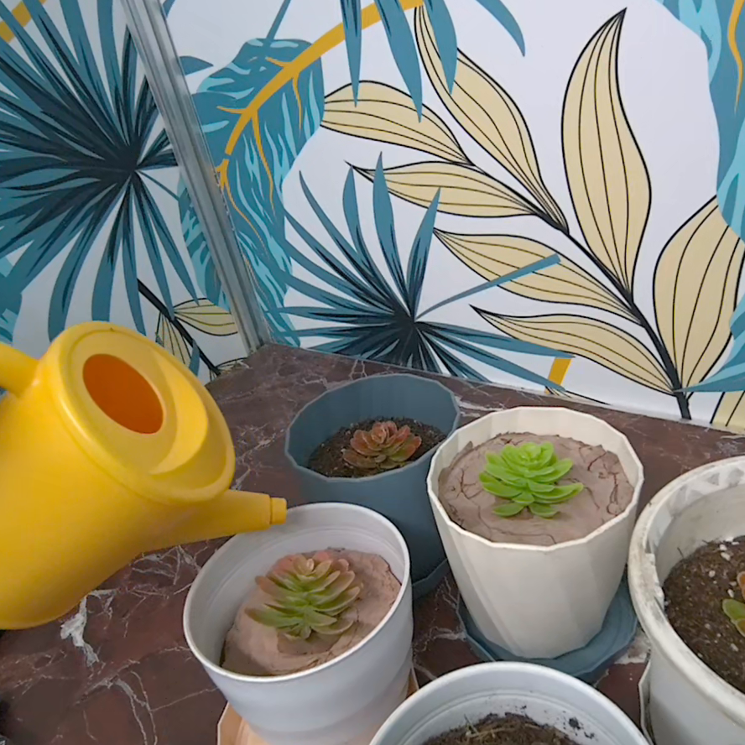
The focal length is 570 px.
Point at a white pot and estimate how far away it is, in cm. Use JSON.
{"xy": [483, 690], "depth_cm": 27.5}
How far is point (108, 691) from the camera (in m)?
0.435
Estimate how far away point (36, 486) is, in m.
0.235
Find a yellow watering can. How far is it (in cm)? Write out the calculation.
Position in the image: (97, 480)
Endpoints: (1, 342), (103, 581)
Apparent size = √((103 − 1)² + (581 − 342)²) = 260 px
True size ≈ 10.9 cm
Distance from the camera = focal length × true size ÷ apparent size = 570 × 10.9 ÷ 260 = 23.9 cm
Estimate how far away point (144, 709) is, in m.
0.420
